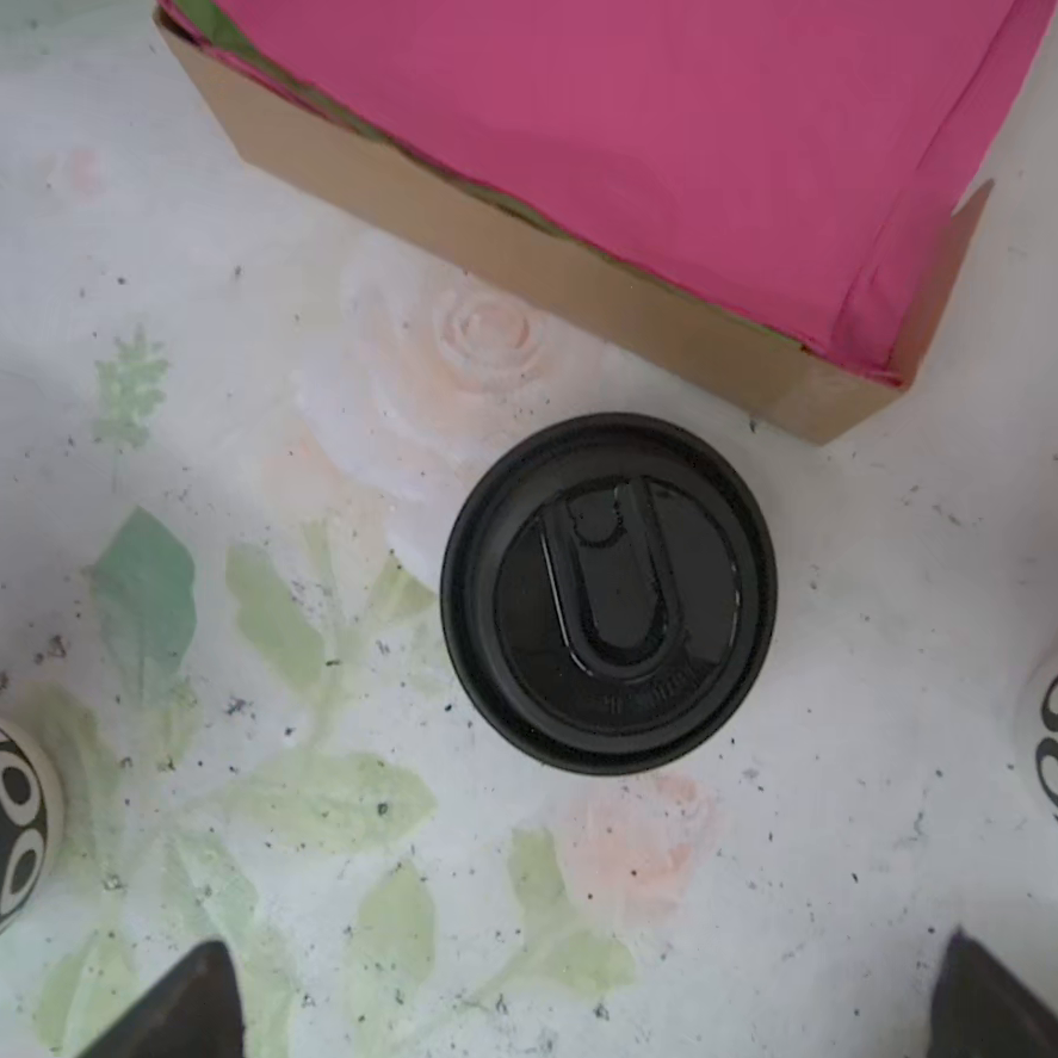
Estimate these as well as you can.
Width-wise, the round black lid located at (610,594) comes in at 8.8 cm.
The distance from the camera to the round black lid located at (610,594) is 21.1 cm.
